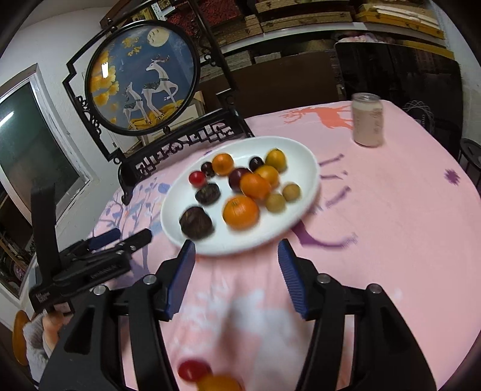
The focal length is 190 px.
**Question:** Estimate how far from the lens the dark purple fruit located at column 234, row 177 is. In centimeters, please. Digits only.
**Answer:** 27.9

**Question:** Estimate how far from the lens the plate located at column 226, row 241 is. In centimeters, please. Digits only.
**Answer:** 23.5

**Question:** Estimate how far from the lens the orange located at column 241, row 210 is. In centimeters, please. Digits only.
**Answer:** 22.0

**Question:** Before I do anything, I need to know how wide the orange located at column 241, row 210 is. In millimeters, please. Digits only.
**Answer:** 43

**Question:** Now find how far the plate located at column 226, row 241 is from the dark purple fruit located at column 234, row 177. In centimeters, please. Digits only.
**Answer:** 9.8

